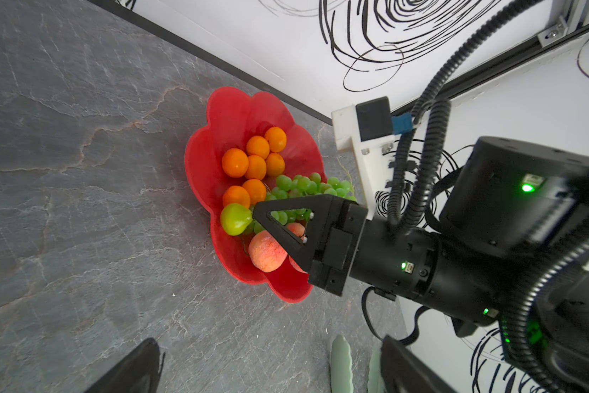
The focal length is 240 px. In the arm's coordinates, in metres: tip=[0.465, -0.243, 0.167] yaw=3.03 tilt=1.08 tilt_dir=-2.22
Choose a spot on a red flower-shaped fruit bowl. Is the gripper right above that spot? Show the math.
Red flower-shaped fruit bowl: at (227, 106)
Spot straight below the gripper: (137, 333)
Offset right in the picture: about 0.039 m
Offset up in the picture: about 0.224 m
Picture right, in the arm's axes = (cos(yaw), sin(yaw)) = (cos(3.03), sin(3.03)) = (-0.994, 0.111)
Picture up, in the arm's axes = (-sin(yaw), cos(yaw)) = (-0.111, -0.994)
Move = offset right * picture right + offset up * picture up = 0.039 * (-0.994, 0.111) + 0.224 * (-0.111, -0.994) = (-0.064, -0.218) m
New position = tip + move = (0.465, -0.243) + (-0.064, -0.218) = (0.401, -0.461) m
Distance to move = sqrt((-0.064)^2 + (-0.218)^2) = 0.227 m
Lined up (within 0.02 m)? 0.227 >= 0.02, so no
